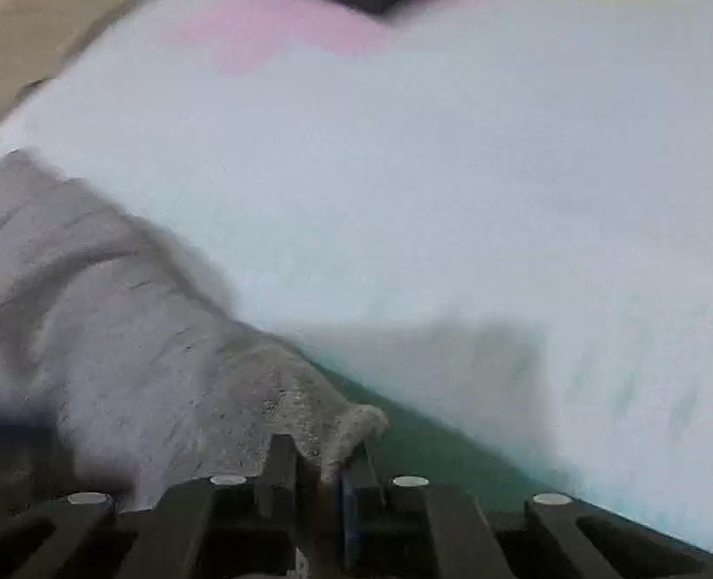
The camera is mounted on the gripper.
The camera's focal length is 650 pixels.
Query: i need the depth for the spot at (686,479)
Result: 14.2 centimetres
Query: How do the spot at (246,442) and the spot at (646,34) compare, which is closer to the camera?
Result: The spot at (246,442)
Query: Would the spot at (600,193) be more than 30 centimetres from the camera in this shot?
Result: Nope
